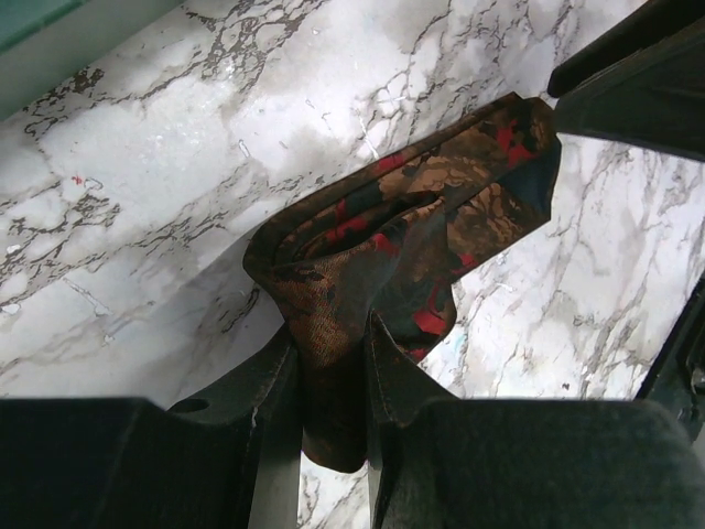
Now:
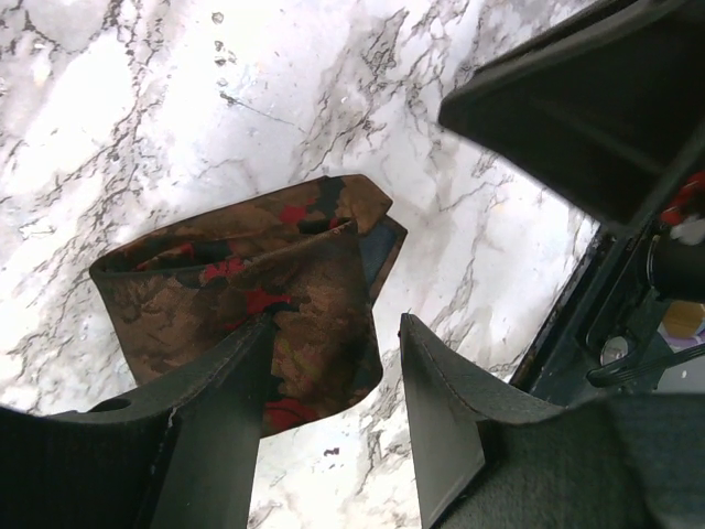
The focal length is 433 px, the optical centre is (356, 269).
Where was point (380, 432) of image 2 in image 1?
[588, 383]
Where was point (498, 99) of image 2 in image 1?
moved
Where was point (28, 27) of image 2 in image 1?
[526, 14]
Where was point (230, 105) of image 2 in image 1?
hidden
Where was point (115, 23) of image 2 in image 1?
[555, 32]
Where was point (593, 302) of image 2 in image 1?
[688, 335]
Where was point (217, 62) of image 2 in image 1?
hidden
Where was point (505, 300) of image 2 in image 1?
[654, 310]
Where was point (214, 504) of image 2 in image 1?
on the gripper
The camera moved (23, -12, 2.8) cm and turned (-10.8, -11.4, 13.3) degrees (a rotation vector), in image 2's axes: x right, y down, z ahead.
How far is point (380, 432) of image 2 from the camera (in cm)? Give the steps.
Match in image 1: (588, 383)
Lens distortion: small
Without the rotation = (588, 383) rotated by (10.8, 11.4, -13.3) degrees = (721, 236)
Parallax in x = 721 - 380 = 341 px
Pixels from centre = 721 - 356 = 365 px
Depth = (focal length × move right - pixels from centre × move ahead) / parallax = (433 × 23 - 365 × 2.8) / 341 = (9959 - 1022) / 341 = 8937 / 341 = 26.2 cm
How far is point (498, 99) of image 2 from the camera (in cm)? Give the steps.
Match in image 1: it moved, so can't triangulate
Estimated depth ≈ 14.7 cm
